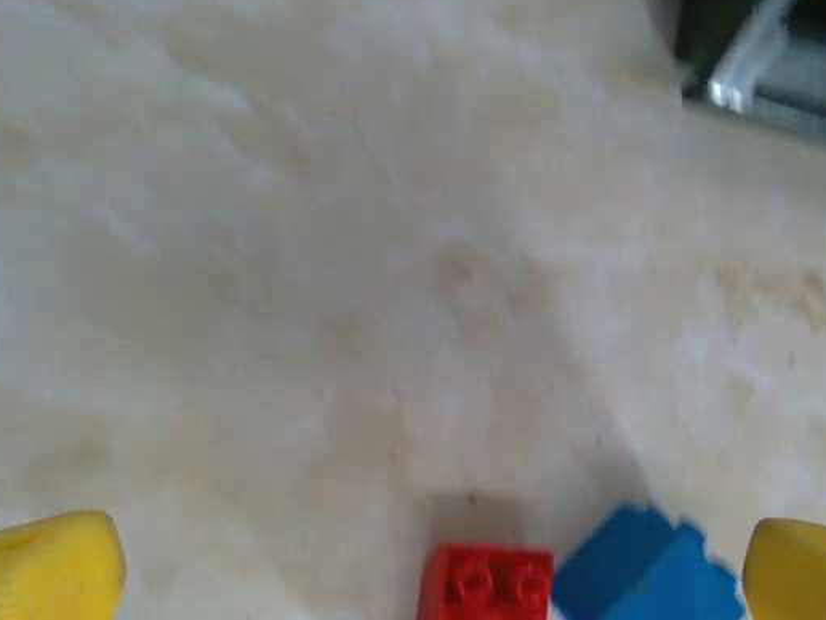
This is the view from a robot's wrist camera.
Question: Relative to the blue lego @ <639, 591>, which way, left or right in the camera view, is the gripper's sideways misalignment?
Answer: Left.

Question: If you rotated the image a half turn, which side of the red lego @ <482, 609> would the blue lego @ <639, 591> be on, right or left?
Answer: Left.

